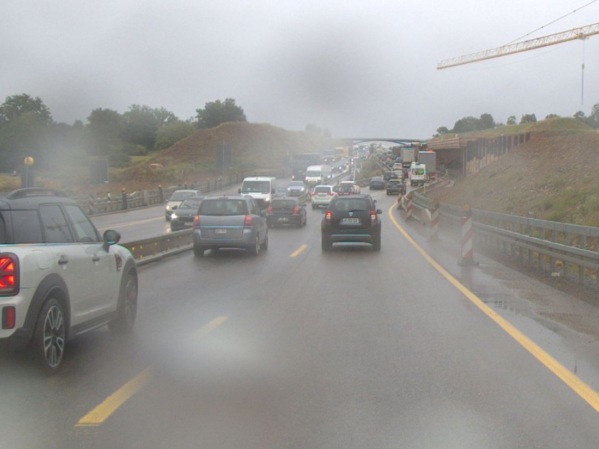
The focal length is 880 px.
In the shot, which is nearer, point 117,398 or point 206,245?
point 117,398

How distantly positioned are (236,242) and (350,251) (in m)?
4.24

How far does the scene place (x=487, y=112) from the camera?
21.6 meters

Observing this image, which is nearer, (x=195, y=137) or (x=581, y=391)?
(x=581, y=391)

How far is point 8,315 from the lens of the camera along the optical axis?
22.8ft

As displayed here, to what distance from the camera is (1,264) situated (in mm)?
7017

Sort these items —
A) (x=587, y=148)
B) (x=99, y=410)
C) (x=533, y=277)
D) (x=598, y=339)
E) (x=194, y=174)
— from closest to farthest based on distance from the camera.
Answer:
1. (x=99, y=410)
2. (x=598, y=339)
3. (x=533, y=277)
4. (x=194, y=174)
5. (x=587, y=148)

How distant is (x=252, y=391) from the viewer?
290 inches

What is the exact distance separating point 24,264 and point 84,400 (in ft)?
3.84

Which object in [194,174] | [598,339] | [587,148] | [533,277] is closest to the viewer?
[598,339]

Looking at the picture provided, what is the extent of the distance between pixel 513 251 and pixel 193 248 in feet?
30.5

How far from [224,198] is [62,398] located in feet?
55.3

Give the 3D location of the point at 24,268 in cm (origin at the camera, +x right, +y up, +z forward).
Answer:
(-210, -32, 699)

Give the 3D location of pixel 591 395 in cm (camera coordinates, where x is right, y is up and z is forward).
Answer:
(236, -132, 697)

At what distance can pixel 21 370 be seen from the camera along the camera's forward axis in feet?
22.7

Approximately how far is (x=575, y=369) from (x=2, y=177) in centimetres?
523

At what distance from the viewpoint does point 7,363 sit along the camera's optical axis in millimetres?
6886

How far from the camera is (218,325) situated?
36.5ft

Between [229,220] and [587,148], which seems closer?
[229,220]

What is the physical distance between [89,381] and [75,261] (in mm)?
1797

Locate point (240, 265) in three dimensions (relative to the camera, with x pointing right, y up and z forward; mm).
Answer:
(-1534, -1032, 23415)

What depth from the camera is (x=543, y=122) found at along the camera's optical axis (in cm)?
2128

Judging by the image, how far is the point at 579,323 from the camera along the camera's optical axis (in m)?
11.1
